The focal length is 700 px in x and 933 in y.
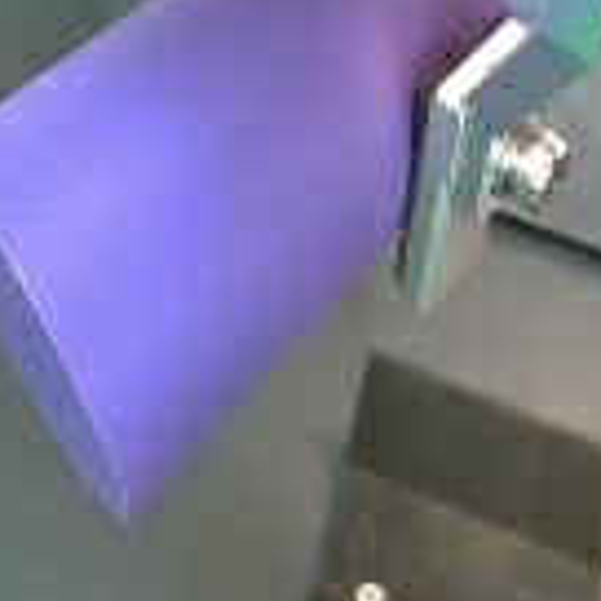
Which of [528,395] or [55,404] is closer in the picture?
[55,404]

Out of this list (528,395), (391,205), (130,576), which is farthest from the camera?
(528,395)

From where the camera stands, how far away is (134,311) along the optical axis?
100 millimetres

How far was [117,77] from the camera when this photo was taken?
0.357 feet

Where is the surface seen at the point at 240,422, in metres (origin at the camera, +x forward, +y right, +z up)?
(0.328, -0.028, -0.043)

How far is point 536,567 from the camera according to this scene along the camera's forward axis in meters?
0.299

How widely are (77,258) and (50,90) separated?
0.083 feet

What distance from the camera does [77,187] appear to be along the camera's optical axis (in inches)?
3.91

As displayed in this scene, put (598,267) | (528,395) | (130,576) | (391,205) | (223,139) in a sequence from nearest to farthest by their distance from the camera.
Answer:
(223,139)
(391,205)
(130,576)
(528,395)
(598,267)

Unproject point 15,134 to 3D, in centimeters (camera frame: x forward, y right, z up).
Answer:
(10.3, -4.3, 1.9)

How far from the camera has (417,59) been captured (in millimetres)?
129

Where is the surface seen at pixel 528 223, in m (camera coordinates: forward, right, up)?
(0.400, 0.131, 0.033)

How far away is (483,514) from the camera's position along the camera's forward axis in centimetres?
30.6

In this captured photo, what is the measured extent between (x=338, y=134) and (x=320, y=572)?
0.202m

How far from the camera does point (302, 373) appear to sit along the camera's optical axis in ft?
1.128

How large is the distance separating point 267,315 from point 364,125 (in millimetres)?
30

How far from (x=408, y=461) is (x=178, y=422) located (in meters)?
0.215

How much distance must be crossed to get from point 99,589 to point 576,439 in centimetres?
20.6

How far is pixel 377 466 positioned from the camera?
31.2 centimetres

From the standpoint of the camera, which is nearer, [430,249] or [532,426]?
[430,249]

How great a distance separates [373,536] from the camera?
0.299m

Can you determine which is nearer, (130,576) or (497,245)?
(130,576)

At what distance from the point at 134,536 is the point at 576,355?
234 millimetres
